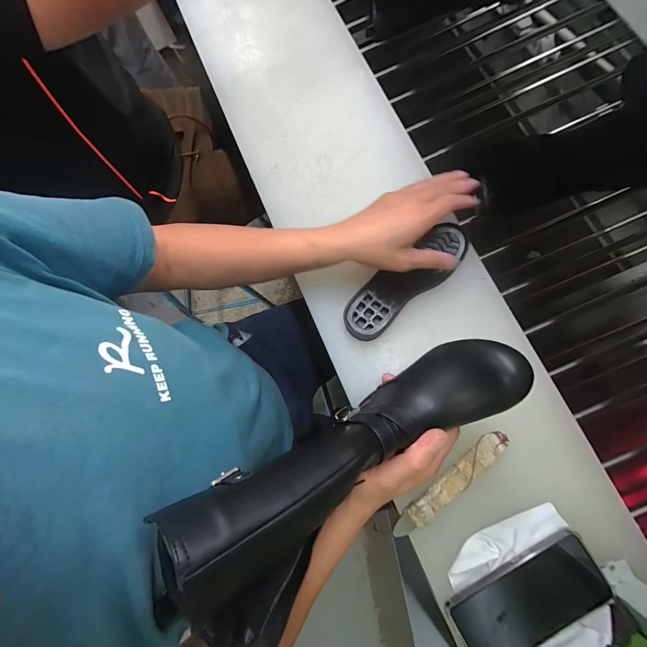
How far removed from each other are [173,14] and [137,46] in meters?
0.954

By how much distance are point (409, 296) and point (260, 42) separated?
532mm

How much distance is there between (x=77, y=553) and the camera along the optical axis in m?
0.173

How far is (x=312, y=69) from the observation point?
21.00 inches

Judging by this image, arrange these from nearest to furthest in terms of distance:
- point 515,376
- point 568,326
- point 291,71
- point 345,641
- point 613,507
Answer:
point 515,376 → point 613,507 → point 291,71 → point 568,326 → point 345,641

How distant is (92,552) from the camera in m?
0.179

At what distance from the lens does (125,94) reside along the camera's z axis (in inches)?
21.23

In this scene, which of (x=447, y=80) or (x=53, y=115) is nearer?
(x=53, y=115)

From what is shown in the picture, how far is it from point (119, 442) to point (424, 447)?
0.761 feet

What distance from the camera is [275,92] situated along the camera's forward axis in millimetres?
531

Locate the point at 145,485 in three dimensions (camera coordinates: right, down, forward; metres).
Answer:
(-0.121, 0.110, 0.215)

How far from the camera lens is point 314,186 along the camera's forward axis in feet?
1.573

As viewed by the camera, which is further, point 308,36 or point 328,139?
point 308,36

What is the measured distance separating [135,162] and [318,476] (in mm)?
577

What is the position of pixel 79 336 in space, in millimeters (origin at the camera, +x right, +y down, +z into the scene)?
(-171, 9, 222)

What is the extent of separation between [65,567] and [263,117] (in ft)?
1.935

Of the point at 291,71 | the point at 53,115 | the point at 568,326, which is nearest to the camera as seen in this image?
the point at 53,115

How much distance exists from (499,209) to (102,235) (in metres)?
0.535

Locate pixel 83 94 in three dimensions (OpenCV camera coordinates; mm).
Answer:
(-326, -312, 431)

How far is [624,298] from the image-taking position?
659mm

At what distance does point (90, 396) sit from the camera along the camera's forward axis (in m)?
0.206

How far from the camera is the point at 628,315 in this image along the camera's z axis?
643 millimetres
